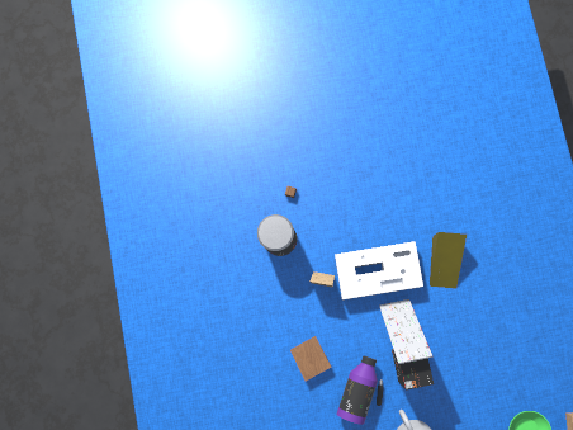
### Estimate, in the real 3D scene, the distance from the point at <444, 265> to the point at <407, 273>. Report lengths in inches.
3.2

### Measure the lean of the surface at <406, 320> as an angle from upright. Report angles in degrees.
37

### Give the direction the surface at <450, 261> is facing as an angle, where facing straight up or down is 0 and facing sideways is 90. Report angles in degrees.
32

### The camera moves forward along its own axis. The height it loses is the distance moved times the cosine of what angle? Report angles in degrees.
11

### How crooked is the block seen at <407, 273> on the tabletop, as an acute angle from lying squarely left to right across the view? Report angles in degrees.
9

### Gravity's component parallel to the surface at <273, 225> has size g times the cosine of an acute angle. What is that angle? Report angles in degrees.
89

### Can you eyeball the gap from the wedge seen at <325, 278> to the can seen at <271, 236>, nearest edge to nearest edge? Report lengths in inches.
2.5

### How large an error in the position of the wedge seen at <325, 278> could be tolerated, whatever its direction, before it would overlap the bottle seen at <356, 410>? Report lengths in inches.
6.1

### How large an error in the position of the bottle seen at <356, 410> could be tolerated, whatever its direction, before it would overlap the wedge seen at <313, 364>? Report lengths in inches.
1.6

